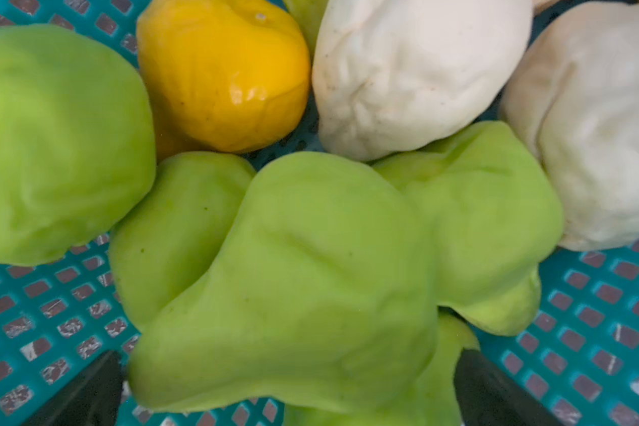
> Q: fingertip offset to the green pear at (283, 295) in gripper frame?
Head 0.1 inches left, 1.1 inches up and 0.1 inches back.
